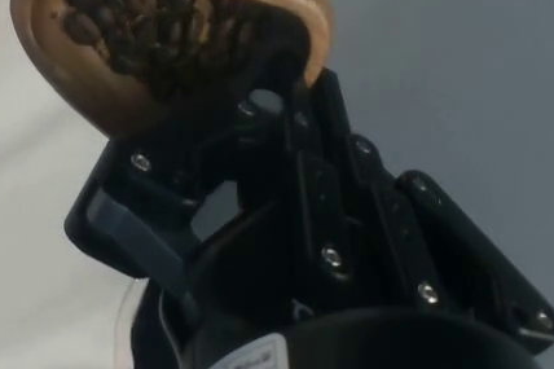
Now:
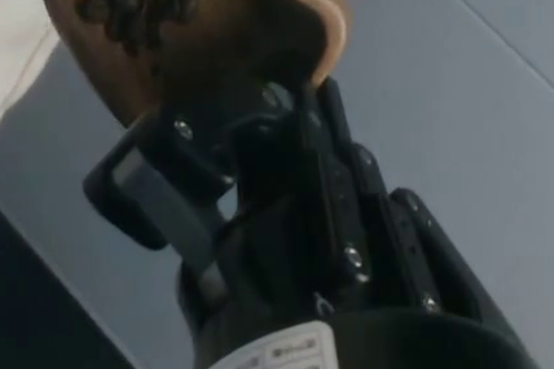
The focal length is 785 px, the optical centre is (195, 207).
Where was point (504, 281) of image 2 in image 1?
out of view
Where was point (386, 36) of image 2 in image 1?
out of view
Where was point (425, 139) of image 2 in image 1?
out of view
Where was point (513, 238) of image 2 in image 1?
out of view
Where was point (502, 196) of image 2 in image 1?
out of view
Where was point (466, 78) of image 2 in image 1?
out of view
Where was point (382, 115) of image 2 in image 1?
out of view
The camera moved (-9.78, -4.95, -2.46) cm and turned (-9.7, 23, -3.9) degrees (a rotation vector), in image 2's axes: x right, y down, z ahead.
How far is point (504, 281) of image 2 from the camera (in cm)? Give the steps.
Match in image 1: out of view, so can't triangulate
Estimated depth ≈ 112.2 cm
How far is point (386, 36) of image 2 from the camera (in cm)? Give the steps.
Match in image 1: out of view, so can't triangulate
Estimated depth ≈ 113.5 cm
